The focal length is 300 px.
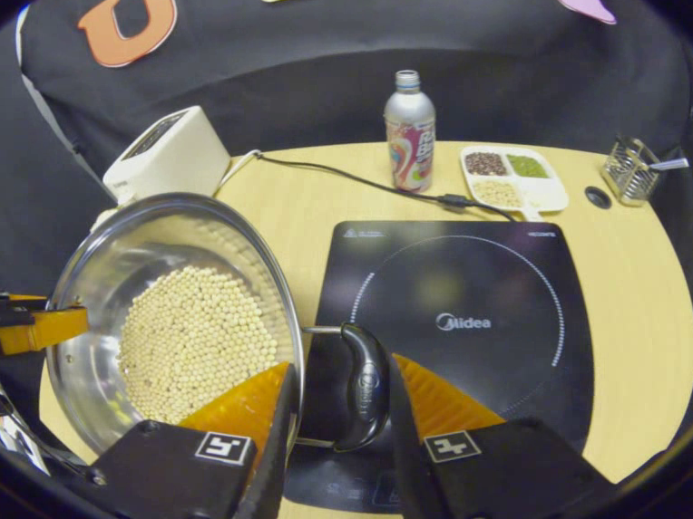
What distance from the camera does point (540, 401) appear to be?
17.2cm

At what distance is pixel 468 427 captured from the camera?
3.00 inches

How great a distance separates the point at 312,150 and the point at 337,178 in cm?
12.5

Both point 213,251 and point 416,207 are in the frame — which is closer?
point 213,251

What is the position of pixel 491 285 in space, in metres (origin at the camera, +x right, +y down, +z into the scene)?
(0.137, 0.029, 0.254)

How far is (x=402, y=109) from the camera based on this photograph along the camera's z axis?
30.3 cm

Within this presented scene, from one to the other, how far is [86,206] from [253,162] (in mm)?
405

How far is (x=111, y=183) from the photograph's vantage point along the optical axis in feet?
1.06

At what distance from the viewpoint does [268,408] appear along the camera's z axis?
0.10 m

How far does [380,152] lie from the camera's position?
493 mm

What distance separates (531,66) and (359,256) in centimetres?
55.2

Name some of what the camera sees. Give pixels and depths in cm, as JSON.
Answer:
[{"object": "cooktop", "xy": [469, 316], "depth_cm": 24.0}]

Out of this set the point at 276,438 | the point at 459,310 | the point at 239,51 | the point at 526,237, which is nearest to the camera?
the point at 276,438

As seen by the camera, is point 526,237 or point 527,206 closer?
point 526,237

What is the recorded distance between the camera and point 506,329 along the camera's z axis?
0.22 metres

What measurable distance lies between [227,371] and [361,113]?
1.862 feet

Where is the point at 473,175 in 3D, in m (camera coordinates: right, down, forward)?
(0.195, -0.144, 0.401)

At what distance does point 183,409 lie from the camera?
0.550 feet
